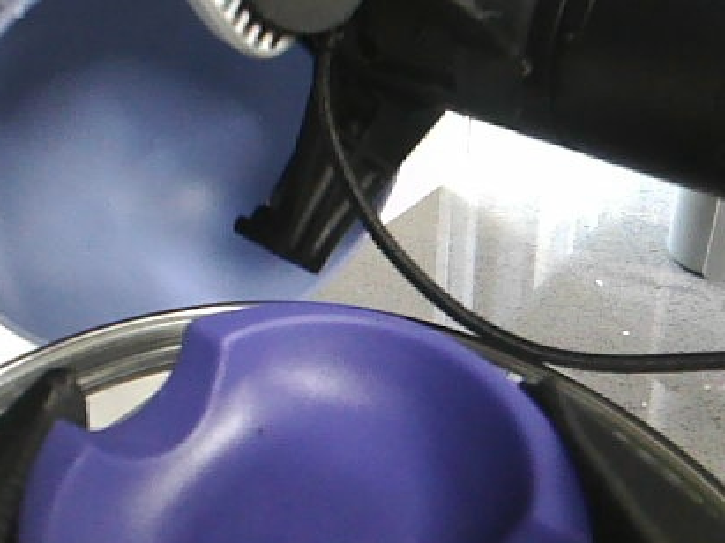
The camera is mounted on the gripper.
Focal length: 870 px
[request] nearer the camera? pixel [13, 99] or pixel [547, 496]
[reply] pixel [547, 496]
[request] If you measured straight from pixel [514, 512] to pixel [336, 371] with a ruler, what would you get? Roughly is fine.
[reply] 24 millimeters
[request] the depth at pixel [390, 461]? Roughly is fine.
[reply] 97 millimeters
[request] Pixel [85, 374]: more than 80 millimeters from the lens or not? Reply YES or NO.
[reply] YES
[request] If I'm looking through this camera, how far away is pixel [336, 371]? Roughly is fine.
[reply] 101 millimeters
[request] Guess how far pixel [514, 512] is from the lens. Roughly is fine.
[reply] 93 millimeters
[request] Taking 40 millimeters as the threshold, is pixel [464, 480] beyond it from the camera? Reply YES or NO.
[reply] YES
